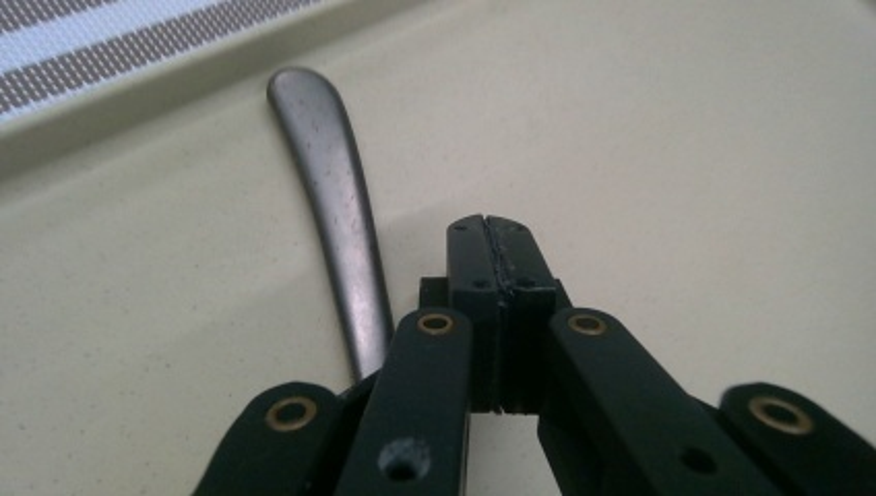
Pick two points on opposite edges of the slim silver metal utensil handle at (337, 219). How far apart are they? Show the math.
True span ≈ 1.4 cm
Endpoints: (319, 225), (370, 209)
Span in pixels = sqrt((370 - 319)^2 + (225 - 209)^2) = 53 px
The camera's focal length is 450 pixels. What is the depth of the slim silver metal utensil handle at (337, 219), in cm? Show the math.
Depth = focal length * true span / span in pixels = 450 * 1.4 / 53 = 11.9 cm
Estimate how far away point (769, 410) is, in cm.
5.7
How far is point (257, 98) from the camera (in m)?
0.120
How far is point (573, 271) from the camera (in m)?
0.127
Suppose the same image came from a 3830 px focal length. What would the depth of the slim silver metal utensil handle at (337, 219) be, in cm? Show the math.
Depth = focal length * true span / span in pixels = 3830 * 1.4 / 53 = 101.2 cm
